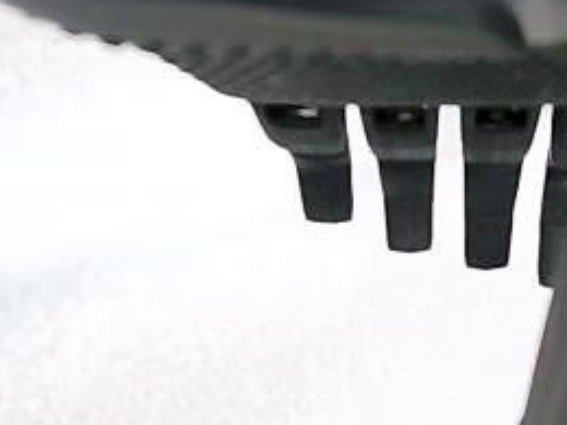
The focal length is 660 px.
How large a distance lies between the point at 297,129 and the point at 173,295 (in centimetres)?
56.0

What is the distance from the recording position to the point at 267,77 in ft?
0.29

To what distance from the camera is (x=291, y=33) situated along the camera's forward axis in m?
0.07

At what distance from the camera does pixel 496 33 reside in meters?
0.06

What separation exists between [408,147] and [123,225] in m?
0.55

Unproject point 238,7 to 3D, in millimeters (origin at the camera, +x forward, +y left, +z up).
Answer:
(69, 4, 19)

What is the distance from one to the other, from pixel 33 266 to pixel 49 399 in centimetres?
11.1

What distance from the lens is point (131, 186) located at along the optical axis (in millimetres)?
661

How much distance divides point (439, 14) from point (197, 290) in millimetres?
626

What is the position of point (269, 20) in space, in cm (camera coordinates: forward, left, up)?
(7.0, 0.1, 1.9)

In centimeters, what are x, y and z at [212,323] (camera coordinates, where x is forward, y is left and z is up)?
(67.5, 6.7, -11.0)

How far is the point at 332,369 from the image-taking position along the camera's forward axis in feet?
2.42

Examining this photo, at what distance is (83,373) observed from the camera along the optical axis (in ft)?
2.00

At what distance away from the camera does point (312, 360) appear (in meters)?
0.72

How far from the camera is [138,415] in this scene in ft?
2.04

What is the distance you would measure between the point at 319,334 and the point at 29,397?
0.940 ft

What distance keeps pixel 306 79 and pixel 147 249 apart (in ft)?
1.92

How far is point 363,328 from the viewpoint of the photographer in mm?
767
